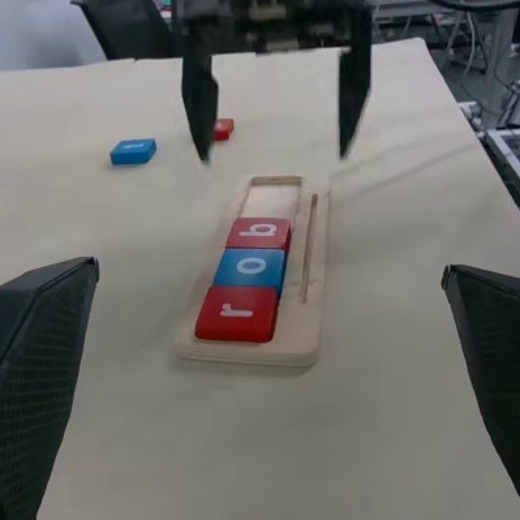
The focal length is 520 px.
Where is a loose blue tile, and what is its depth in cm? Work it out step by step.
Position in the image: (133, 150)
Opposite edges: (109, 154), (154, 151)
Size in pixels = √((154 − 109)² + (154 − 151)²) = 45 px
Physical size ≈ 3.7 cm
Depth = focal length × physical size / size in pixels = 520 × 3.7 / 45 = 42.8 cm
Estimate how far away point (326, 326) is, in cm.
23.5
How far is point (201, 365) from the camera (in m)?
0.223
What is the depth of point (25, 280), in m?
0.082
